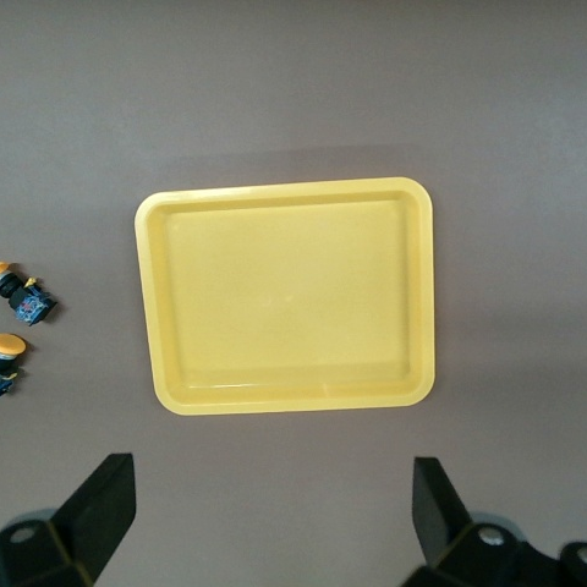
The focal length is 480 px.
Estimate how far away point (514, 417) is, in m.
0.587
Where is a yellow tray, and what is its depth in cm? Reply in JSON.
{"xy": [291, 301], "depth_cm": 57.2}
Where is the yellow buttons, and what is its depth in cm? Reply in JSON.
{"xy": [1, 363], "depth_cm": 57.1}
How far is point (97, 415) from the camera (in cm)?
60.7
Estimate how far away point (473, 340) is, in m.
0.571
